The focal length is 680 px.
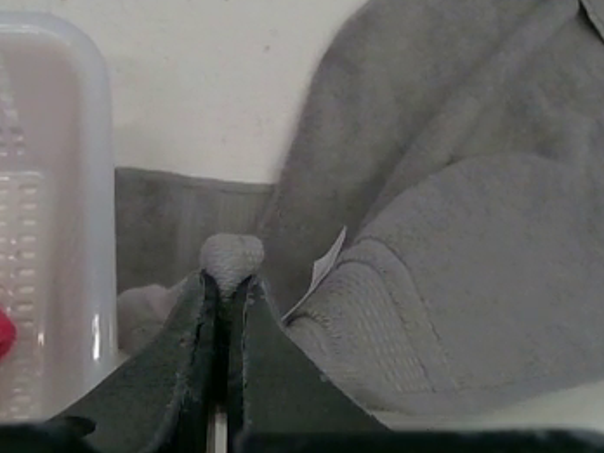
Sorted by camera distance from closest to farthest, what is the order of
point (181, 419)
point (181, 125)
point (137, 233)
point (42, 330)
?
point (181, 419) → point (42, 330) → point (137, 233) → point (181, 125)

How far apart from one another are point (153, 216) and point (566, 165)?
259 millimetres

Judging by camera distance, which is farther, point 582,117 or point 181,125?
point 582,117

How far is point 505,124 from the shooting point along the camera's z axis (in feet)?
1.43

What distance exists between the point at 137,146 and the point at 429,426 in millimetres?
226

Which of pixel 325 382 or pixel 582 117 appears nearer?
pixel 325 382

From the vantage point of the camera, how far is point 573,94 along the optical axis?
45.3 cm

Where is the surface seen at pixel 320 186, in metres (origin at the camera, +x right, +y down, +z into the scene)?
(0.010, -0.024, 0.403)

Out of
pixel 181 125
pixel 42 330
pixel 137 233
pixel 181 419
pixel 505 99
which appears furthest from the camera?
pixel 505 99

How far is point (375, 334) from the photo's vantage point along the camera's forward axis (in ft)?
1.19

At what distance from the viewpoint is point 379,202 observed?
1.307 feet

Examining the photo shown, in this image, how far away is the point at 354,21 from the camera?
17.56 inches

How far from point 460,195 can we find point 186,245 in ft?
0.53

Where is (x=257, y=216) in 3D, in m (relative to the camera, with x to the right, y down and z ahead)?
(-0.026, -0.007, 0.397)

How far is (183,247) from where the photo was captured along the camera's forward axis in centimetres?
38.4

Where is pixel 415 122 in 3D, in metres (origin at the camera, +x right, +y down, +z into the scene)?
(0.072, -0.066, 0.428)

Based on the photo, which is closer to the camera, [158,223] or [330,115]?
[158,223]

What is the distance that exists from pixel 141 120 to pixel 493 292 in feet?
0.75

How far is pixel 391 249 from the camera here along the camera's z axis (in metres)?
0.38

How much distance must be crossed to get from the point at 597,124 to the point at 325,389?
1.376ft

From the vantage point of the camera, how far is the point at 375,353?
0.36m

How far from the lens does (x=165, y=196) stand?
1.281ft

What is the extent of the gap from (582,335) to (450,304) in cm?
8.1
